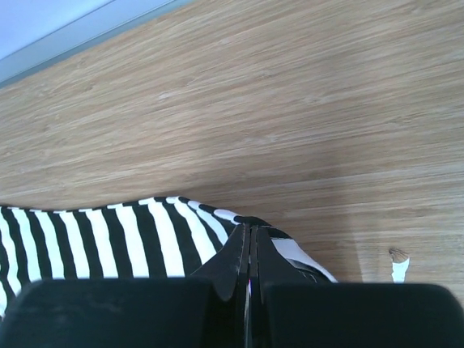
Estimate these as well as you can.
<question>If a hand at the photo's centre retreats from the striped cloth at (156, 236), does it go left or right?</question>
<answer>Right</answer>
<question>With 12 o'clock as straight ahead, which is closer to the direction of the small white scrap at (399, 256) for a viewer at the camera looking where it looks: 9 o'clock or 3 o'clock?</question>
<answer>3 o'clock</answer>
